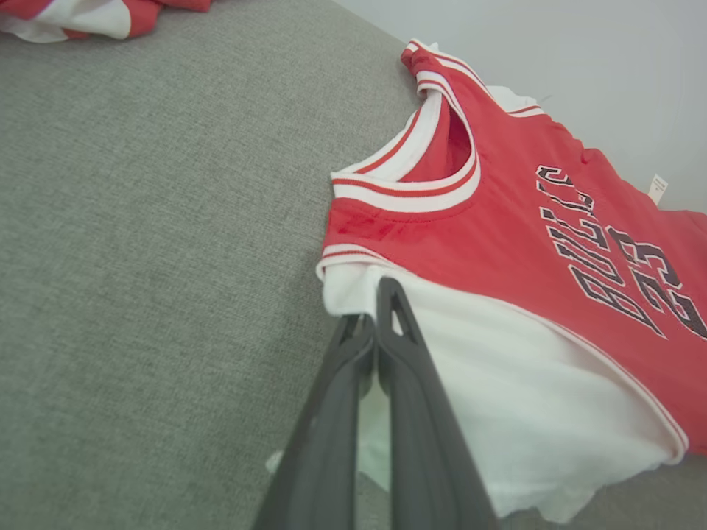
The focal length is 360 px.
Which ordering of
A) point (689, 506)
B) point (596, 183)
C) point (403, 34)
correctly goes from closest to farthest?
point (689, 506) < point (596, 183) < point (403, 34)

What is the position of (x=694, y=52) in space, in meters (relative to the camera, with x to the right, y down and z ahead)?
(0.494, -0.310, 0.477)

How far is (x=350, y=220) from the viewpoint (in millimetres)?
176

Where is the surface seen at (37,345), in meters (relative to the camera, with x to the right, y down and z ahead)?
(-0.101, 0.026, 0.114)

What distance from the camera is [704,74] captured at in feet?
1.614

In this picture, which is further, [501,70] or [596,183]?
[501,70]

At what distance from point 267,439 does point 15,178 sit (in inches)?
5.33

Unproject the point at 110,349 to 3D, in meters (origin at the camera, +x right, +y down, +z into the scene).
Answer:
(-0.082, 0.028, 0.121)

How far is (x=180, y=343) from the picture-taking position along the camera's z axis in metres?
0.129

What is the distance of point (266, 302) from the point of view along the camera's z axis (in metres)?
0.146

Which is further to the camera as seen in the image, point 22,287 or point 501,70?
point 501,70

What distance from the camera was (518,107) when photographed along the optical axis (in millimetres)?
350

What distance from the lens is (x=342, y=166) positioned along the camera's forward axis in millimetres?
198

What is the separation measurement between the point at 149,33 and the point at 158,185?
0.109 m

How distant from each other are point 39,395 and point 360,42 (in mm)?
322

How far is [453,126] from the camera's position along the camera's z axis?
9.93 inches

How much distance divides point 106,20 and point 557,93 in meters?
0.603

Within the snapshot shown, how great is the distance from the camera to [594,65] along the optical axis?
1.694 feet

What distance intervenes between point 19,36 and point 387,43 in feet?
0.890

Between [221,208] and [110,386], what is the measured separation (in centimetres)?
8.0

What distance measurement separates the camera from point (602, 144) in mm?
590

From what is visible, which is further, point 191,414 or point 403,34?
point 403,34

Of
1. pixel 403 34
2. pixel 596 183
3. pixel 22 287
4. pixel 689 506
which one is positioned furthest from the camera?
pixel 403 34
